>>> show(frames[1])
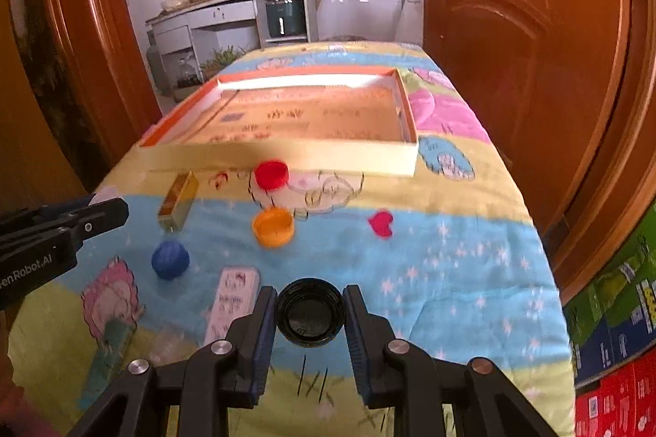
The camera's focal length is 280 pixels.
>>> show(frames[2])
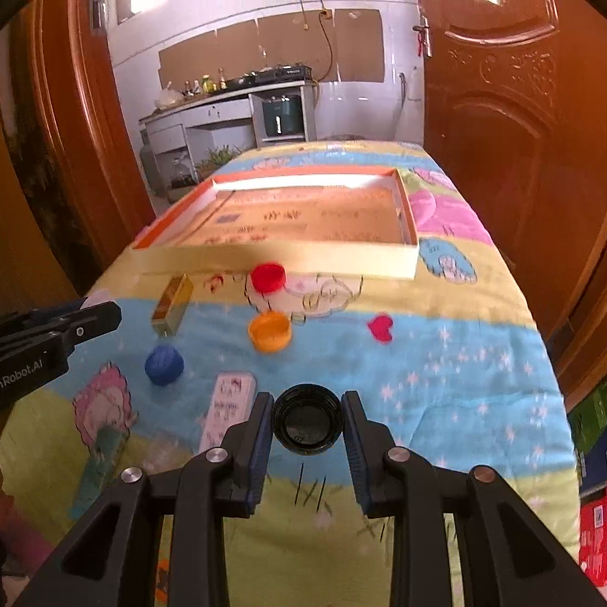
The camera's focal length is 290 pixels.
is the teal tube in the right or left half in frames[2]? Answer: left
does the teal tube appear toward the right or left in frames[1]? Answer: left
